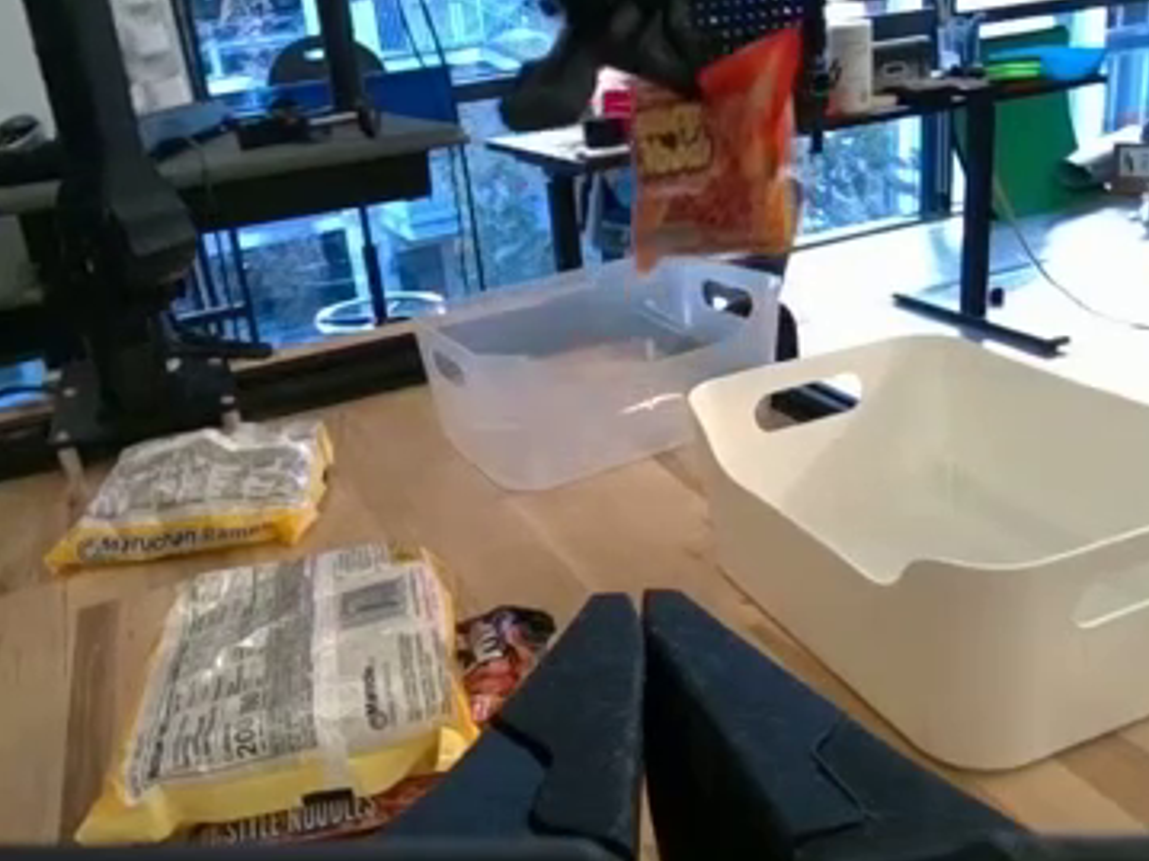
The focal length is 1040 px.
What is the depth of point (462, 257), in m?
3.49
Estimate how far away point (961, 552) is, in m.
0.45
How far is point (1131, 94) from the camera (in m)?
4.78
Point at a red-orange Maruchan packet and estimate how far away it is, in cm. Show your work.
Position in the image: (715, 193)
Opposite edges: (716, 62), (716, 254)
Size in pixels = 254 - 62 = 192 px
Real size ≈ 10.9 cm
Depth = focal length × real size / size in pixels = 1040 × 10.9 / 192 = 59.0 cm
